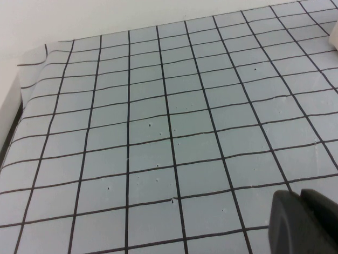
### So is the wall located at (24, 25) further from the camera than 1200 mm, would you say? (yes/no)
No

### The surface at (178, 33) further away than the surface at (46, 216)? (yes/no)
Yes

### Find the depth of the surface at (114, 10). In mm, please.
594

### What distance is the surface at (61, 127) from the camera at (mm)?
422

